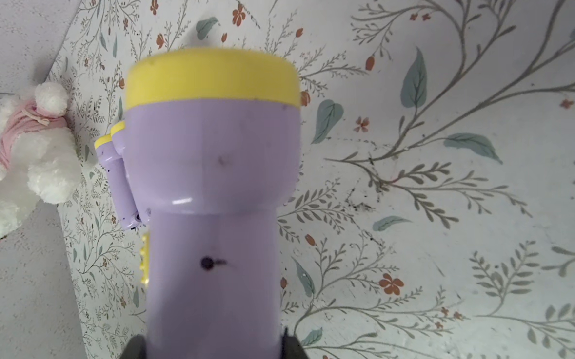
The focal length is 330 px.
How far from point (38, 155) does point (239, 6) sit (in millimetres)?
414

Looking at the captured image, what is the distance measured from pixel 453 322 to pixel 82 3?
60.7 centimetres

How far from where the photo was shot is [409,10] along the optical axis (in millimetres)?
218

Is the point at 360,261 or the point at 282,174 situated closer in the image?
the point at 282,174

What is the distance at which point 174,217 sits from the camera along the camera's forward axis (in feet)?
0.239

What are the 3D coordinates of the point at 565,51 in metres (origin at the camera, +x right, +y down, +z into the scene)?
(0.126, -0.056, 0.186)

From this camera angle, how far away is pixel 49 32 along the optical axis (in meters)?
0.538

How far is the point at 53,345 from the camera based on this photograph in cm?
62.5

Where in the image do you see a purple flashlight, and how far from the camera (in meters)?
(213, 188), 0.070 meters

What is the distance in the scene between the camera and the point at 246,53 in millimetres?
73

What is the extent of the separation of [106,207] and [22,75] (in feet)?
1.303

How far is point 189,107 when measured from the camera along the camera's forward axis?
6.9 cm

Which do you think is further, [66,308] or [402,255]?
[66,308]

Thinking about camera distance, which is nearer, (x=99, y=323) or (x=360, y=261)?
(x=360, y=261)

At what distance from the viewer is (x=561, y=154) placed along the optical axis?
192mm

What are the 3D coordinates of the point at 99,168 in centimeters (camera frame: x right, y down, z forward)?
(-31.3, -1.7, 49.1)

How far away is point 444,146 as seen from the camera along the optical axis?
0.218m

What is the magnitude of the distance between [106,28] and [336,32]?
14.45 inches
